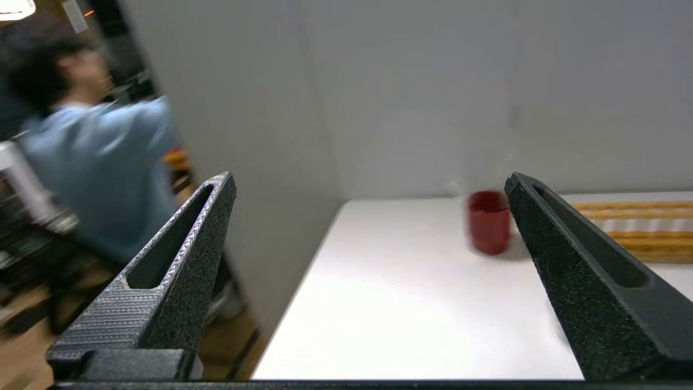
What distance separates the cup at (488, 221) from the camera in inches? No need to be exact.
22
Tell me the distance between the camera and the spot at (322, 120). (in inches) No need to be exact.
32
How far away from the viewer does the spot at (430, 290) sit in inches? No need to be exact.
22
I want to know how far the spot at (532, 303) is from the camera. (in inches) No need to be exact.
19
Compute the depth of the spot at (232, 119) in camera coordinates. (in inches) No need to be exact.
34
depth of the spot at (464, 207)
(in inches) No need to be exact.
29
